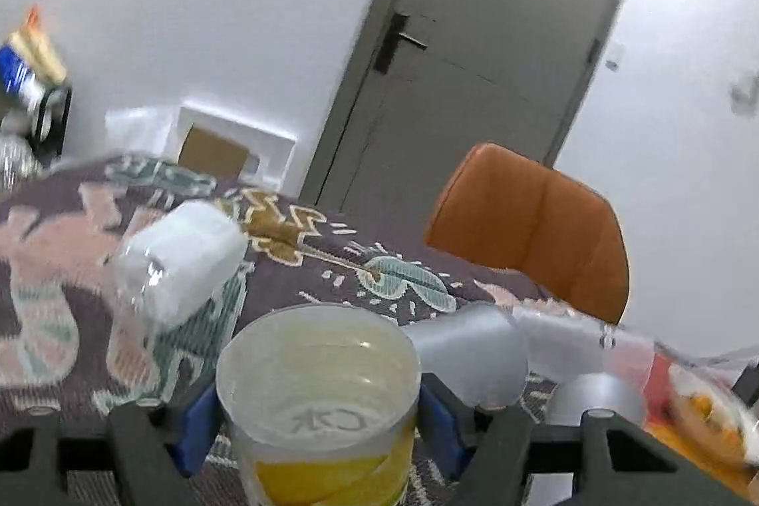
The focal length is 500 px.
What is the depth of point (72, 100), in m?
1.707
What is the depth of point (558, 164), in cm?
175.5
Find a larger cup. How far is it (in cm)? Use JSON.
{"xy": [344, 449], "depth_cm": 11.6}
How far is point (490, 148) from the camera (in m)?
0.879
